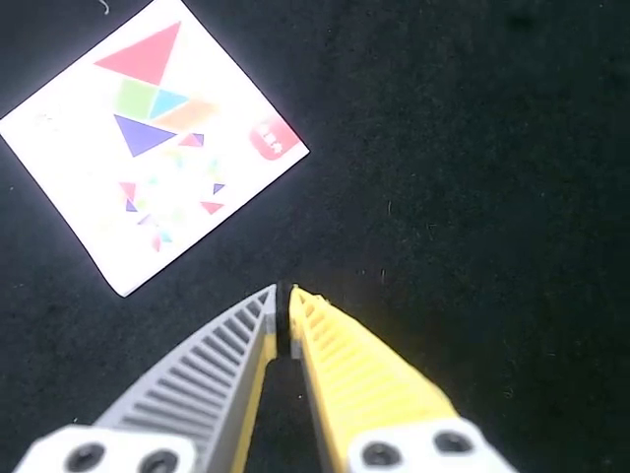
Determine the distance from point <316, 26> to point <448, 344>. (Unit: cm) Around 14.8 cm.
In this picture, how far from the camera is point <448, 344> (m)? Maybe 0.181 m.
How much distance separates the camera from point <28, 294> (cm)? It's roughly 18.9 cm from the lens.
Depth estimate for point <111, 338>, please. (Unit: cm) Estimated at 18.5 cm.
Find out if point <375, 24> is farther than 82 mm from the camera yes
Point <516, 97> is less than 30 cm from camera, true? yes
